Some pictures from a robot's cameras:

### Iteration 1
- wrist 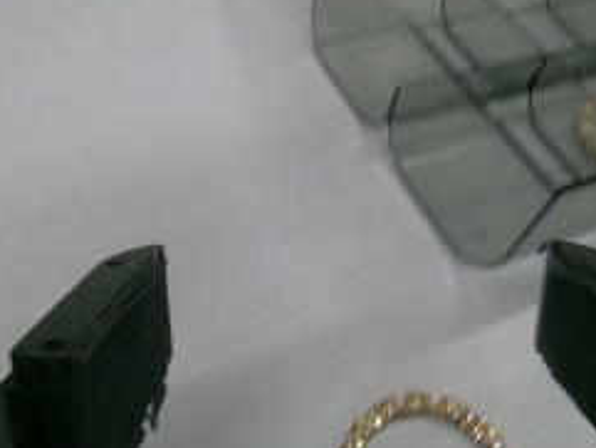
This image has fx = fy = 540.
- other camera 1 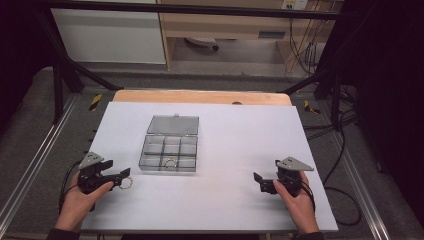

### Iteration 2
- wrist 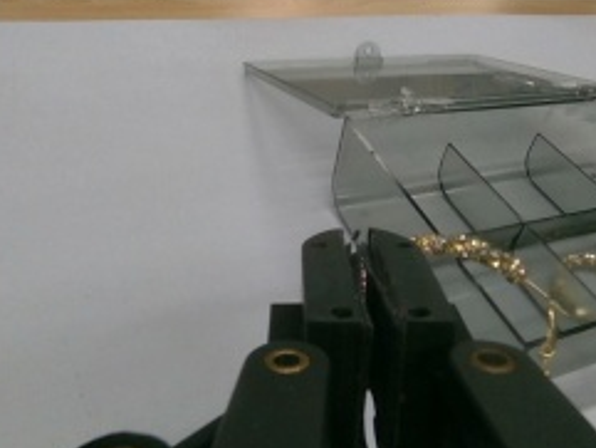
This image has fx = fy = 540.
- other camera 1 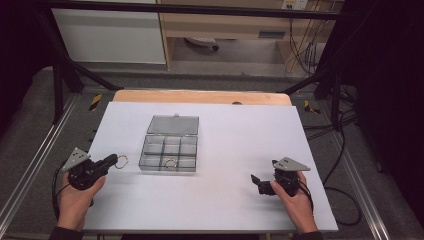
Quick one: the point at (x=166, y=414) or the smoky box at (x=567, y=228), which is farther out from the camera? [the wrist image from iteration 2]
The smoky box at (x=567, y=228).
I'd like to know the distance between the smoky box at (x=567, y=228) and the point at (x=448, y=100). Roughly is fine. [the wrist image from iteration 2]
3 inches.
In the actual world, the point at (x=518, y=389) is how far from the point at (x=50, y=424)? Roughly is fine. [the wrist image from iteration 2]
6 inches.
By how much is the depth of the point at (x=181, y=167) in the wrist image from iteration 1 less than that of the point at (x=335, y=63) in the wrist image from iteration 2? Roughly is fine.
7 inches.
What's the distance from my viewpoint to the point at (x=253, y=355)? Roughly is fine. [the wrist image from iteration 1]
5 inches.
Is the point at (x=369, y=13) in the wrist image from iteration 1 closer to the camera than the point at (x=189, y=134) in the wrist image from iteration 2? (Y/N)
Y.
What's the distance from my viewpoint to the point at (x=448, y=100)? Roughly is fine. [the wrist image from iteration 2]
10 inches.
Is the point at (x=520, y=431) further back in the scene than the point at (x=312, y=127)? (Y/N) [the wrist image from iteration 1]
N.
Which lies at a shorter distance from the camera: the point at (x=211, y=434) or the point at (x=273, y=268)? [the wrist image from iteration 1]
The point at (x=211, y=434).
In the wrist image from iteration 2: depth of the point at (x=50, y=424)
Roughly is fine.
6 inches.
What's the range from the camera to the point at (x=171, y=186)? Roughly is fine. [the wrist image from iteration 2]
10 inches.
